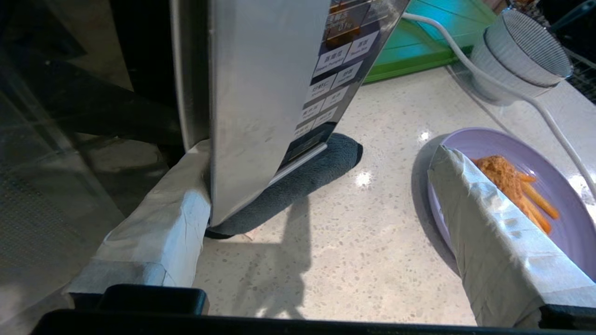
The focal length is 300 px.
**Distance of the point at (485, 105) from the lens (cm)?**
41.4 centimeters

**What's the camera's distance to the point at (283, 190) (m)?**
0.250 meters

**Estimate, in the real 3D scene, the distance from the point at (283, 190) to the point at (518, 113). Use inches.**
15.1 inches

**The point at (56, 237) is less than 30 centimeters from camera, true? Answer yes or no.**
Yes

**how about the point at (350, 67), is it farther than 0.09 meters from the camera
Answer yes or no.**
Yes

